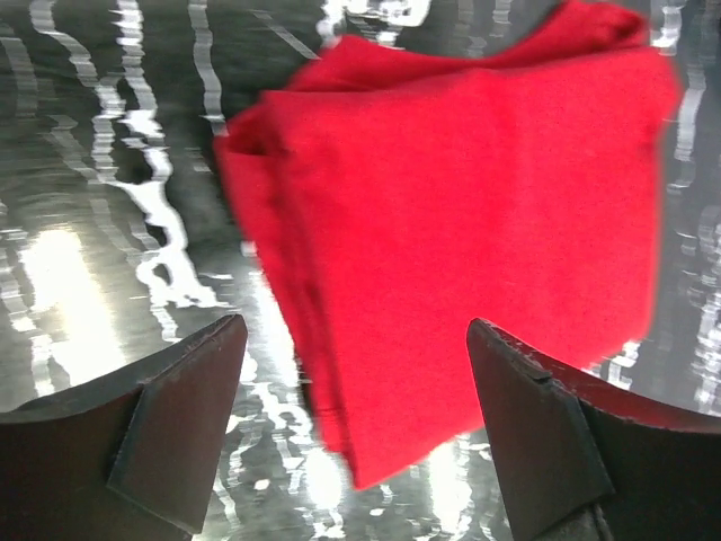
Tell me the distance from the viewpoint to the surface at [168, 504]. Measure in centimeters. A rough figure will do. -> 9 cm
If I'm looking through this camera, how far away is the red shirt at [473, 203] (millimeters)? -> 222 mm
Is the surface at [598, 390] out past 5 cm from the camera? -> yes
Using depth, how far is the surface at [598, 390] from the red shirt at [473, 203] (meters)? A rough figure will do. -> 0.15 m
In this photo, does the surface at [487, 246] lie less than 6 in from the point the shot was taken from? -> no
